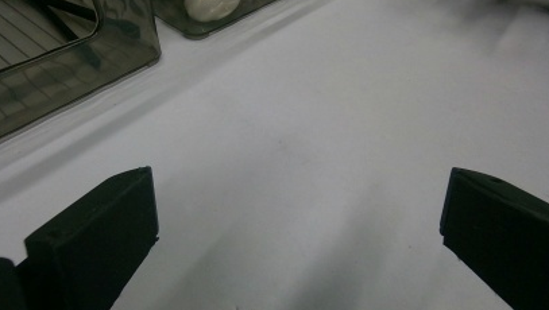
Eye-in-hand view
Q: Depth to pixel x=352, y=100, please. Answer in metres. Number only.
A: 0.191
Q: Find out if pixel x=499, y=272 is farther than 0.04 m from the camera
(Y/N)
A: Y
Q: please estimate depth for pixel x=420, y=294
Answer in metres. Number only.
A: 0.121
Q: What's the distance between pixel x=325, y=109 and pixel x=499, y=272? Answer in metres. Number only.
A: 0.128
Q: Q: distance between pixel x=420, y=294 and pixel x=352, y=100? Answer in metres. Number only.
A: 0.117
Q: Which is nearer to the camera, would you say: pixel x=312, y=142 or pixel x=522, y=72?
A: pixel x=312, y=142
